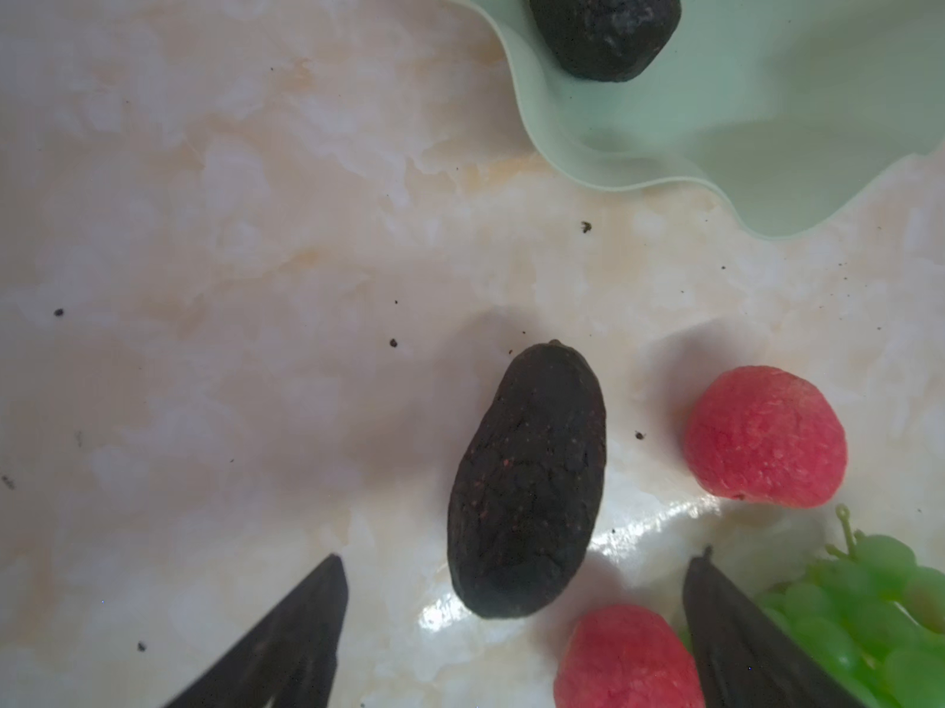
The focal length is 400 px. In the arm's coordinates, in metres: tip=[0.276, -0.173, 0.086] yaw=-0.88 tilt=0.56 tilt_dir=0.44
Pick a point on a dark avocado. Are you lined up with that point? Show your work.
Dark avocado: pixel (524, 500)
Spot straight below the gripper: (495, 532)
Gap right in the image ~ 0.010 m
Gap up in the image ~ 0.009 m
Image right, in the arm's axes = (cos(yaw), sin(yaw)) = (cos(-0.88), sin(-0.88)) = (0.637, -0.771)
Image up, in the arm's axes = (-sin(yaw), cos(yaw)) = (0.771, 0.637)
Move = gap right * image right + gap up * image up = 0.010 * (0.637, -0.771) + 0.009 * (0.771, 0.637) = (0.013, -0.002) m
New position = tip + move = (0.276, -0.173) + (0.013, -0.002) = (0.289, -0.175) m
Distance to move = sqrt(0.013**2 + (-0.002)**2) = 0.013 m
Lined up (within 0.02 m)? 0.013 < 0.02, so yes
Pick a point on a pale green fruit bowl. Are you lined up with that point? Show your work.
Pale green fruit bowl: pixel (784, 97)
Spot straight below the gripper: (495, 532)
Gap right in the image ~ 0.140 m
Gap up in the image ~ 0.170 m
Image right, in the arm's axes = (cos(yaw), sin(yaw)) = (cos(-0.88), sin(-0.88)) = (0.637, -0.771)
Image up, in the arm's axes = (-sin(yaw), cos(yaw)) = (0.771, 0.637)
Move = gap right * image right + gap up * image up = 0.140 * (0.637, -0.771) + 0.170 * (0.771, 0.637) = (0.220, 0.000) m
New position = tip + move = (0.276, -0.173) + (0.220, 0.000) = (0.496, -0.173) m
Distance to move = sqrt(0.220**2 + 0.000**2) = 0.220 m
Lined up (within 0.02 m)? 0.220 >= 0.02, so no
